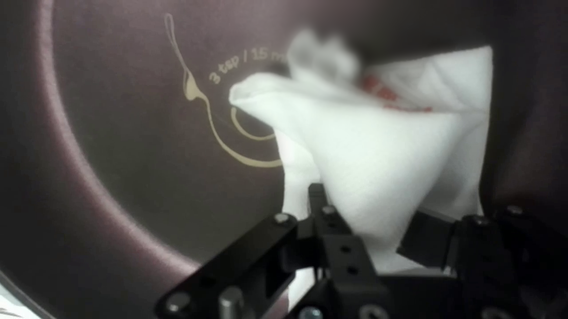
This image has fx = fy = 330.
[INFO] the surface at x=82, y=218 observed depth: 20.4 centimetres
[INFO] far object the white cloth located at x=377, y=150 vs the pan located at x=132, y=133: the pan
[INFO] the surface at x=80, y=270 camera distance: 19.5 centimetres
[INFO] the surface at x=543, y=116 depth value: 14.0 centimetres
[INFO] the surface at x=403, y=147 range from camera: 11.6 centimetres
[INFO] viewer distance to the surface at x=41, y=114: 18.7 centimetres
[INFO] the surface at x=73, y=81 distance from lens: 18.0 centimetres
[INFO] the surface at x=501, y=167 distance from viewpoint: 15.3 centimetres
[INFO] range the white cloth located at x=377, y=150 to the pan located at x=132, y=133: 13.8 centimetres
